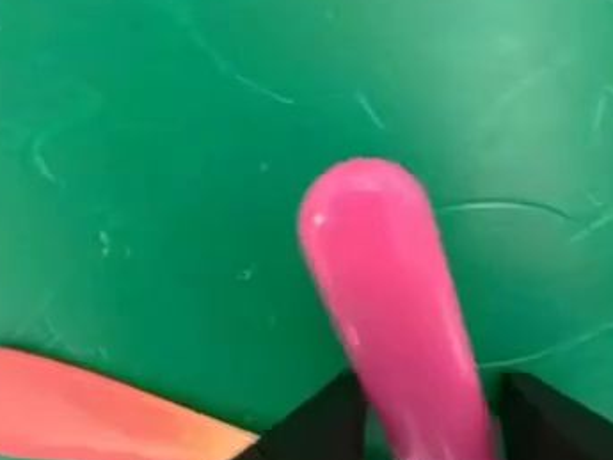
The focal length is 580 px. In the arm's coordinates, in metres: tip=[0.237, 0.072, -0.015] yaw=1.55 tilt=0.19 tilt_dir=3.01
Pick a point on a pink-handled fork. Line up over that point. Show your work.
Pink-handled fork: at (407, 359)
Going straight down, the gripper lands at: (440, 396)
Gap right in the image ≈ -0.007 m
Gap up in the image ≈ 0.012 m
Image right, in the arm's axes = (cos(yaw), sin(yaw)) = (cos(1.55), sin(1.55)) = (0.021, 1.000)
Image up, in the arm's axes = (-sin(yaw), cos(yaw)) = (-1.000, 0.021)
Move = gap right × image right + gap up × image up = -0.007 × (0.021, 1.000) + 0.012 × (-1.000, 0.021) = (-0.012, -0.007) m
Target = tip + move = (0.237, 0.072) + (-0.012, -0.007) = (0.225, 0.065) m
Length of the move = √((-0.012)² + (-0.007)²) = 0.014 m
Lined up before moving (within 0.02 m)? 0.014 < 0.02, so yes
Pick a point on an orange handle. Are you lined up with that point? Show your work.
Orange handle: at (71, 416)
Going straight down, the gripper lands at: (440, 396)
Gap right in the image ≈ -0.063 m
Gap up in the image ≈ 0.001 m
Image right, in the arm's axes = (cos(yaw), sin(yaw)) = (cos(1.55), sin(1.55)) = (0.021, 1.000)
Image up, in the arm's axes = (-sin(yaw), cos(yaw)) = (-1.000, 0.021)
Move = gap right × image right + gap up × image up = -0.063 × (0.021, 1.000) + 0.001 × (-1.000, 0.021) = (-0.002, -0.063) m
Target = tip + move = (0.237, 0.072) + (-0.002, -0.063) = (0.235, 0.009) m
Length of the move = √((-0.002)² + (-0.063)²) = 0.063 m
Lined up (within 0.02 m)? 0.063 ≥ 0.02, so no
